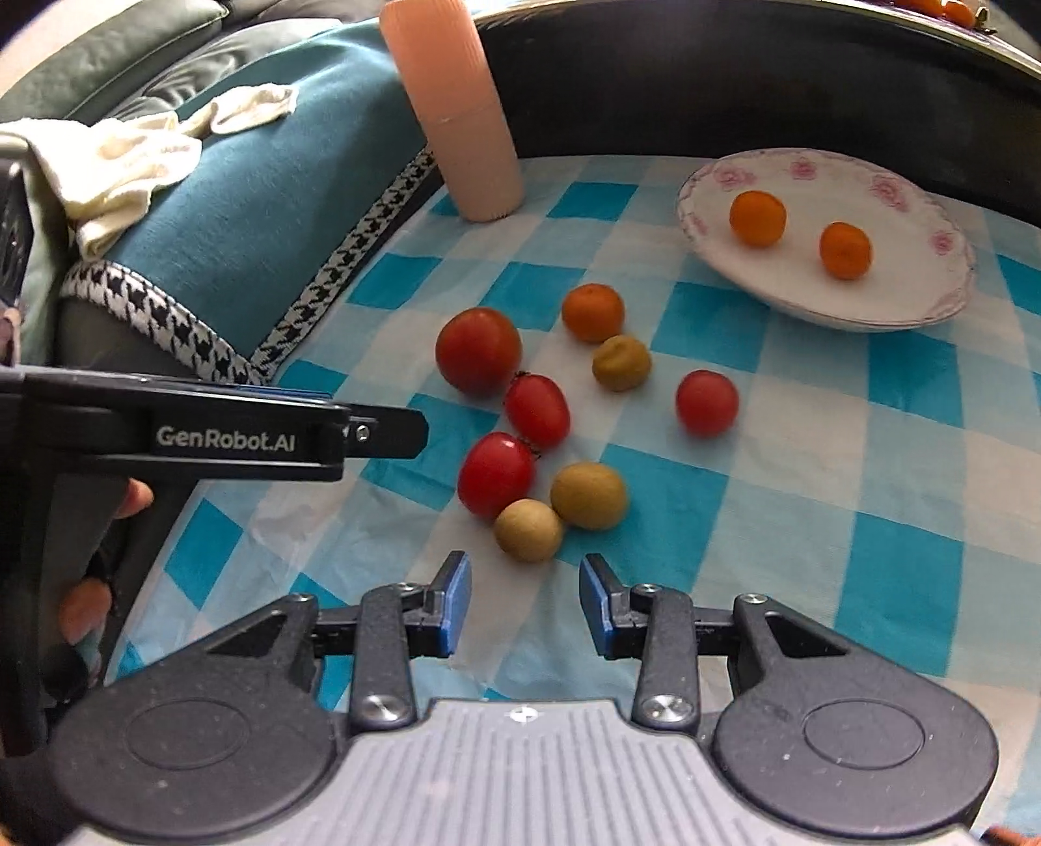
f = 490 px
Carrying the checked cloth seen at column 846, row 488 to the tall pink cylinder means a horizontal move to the left in the frame.
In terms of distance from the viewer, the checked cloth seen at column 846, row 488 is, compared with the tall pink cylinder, closer.
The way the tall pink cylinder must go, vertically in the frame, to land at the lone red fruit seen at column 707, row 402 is down.
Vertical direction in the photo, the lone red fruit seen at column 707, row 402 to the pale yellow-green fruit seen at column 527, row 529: down.
